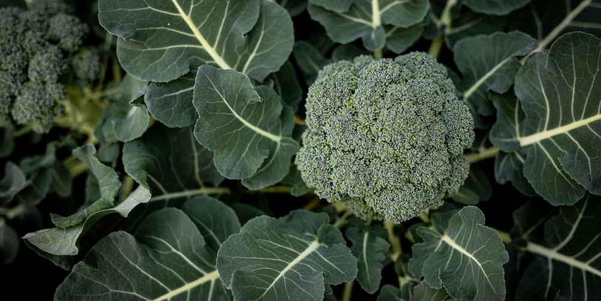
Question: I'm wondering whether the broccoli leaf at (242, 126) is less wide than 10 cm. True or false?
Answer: True

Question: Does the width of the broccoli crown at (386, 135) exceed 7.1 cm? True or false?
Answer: True

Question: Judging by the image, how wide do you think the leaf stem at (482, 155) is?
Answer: 1.0 cm

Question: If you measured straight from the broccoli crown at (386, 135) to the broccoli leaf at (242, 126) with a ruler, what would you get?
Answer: 12.5 cm

